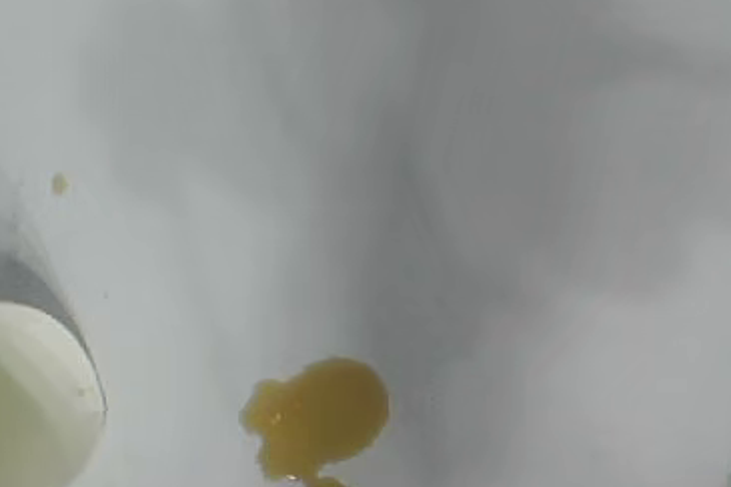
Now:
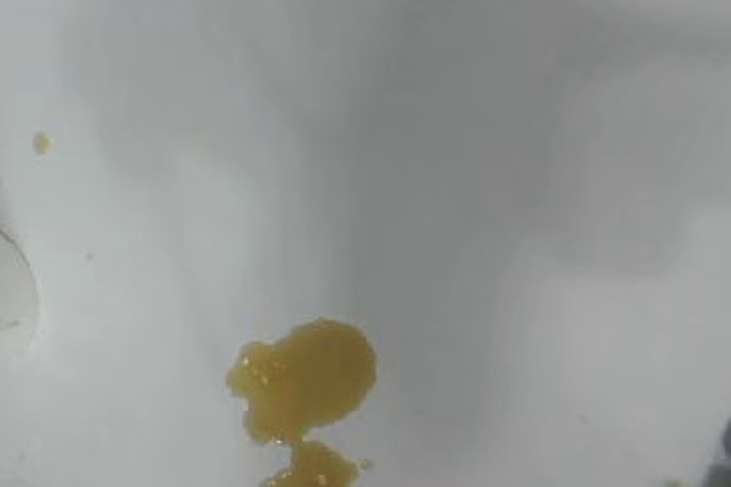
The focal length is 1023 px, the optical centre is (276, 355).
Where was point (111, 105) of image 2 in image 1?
[127, 147]
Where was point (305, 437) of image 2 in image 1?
[319, 473]
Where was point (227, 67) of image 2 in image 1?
[241, 110]
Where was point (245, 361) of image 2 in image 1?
[259, 399]
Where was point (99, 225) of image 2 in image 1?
[115, 264]
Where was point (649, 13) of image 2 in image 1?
[654, 58]
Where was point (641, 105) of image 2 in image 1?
[648, 147]
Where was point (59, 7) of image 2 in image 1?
[77, 52]
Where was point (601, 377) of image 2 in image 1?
[612, 415]
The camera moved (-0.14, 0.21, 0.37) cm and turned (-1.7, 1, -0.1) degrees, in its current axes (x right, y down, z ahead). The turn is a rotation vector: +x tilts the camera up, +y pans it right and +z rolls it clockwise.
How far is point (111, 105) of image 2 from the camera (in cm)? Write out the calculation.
Same point in image 1: (127, 147)
Lens distortion: small
Corrected for the turn = (127, 147) rotated by (1.7, -1, 0.1) degrees = (108, 114)
Shift in y = 114 - 105 = 9 px, too small to triangulate
Depth ≈ 33.2 cm
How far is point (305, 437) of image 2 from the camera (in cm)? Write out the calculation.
Same point in image 1: (319, 473)
Lens distortion: small
Corrected for the turn = (319, 473) rotated by (1.7, -1, 0.1) degrees = (301, 442)
Shift in y = 442 - 437 = 5 px, too small to triangulate
Depth ≈ 31.2 cm
